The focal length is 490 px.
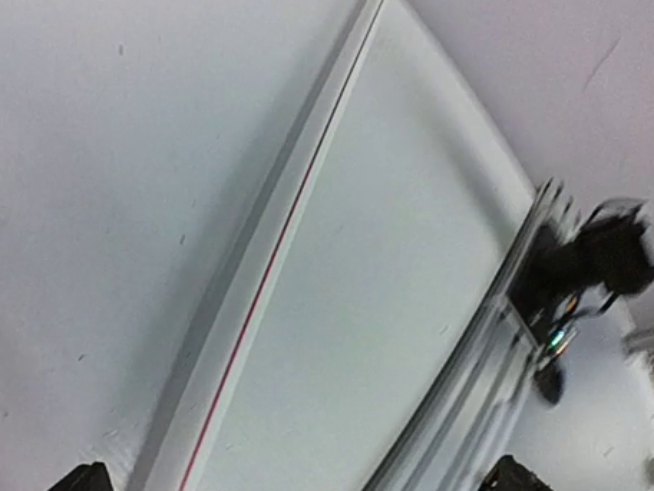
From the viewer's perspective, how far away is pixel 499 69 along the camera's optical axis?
2.075ft

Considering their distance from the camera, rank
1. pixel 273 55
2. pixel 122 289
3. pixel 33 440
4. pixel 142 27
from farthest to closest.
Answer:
pixel 273 55 → pixel 142 27 → pixel 122 289 → pixel 33 440

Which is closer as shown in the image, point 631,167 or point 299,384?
point 299,384

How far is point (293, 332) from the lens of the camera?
12.55 inches

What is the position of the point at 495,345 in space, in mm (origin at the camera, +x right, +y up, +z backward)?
(162, -95, -443)

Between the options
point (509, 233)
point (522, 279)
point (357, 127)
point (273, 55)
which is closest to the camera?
point (273, 55)

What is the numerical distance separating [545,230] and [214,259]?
1.491 ft

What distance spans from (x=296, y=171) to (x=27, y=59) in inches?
8.34

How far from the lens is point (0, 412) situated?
0.190 m

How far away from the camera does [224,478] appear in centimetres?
25.1

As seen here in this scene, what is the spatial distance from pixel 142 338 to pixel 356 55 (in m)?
0.361

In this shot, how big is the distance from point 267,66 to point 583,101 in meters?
0.447

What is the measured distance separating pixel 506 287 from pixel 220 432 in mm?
347

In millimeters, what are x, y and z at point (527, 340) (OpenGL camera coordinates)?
(210, -99, -478)

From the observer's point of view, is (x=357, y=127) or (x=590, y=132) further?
(x=590, y=132)

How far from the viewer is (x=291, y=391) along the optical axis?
0.988 ft

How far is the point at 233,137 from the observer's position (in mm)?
346

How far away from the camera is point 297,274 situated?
13.31 inches

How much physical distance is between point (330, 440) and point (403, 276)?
6.22 inches

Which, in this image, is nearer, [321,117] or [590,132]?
[321,117]

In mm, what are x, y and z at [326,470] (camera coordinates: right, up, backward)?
(1, -146, -295)

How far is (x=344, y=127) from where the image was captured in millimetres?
431

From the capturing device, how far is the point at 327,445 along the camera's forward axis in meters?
0.303
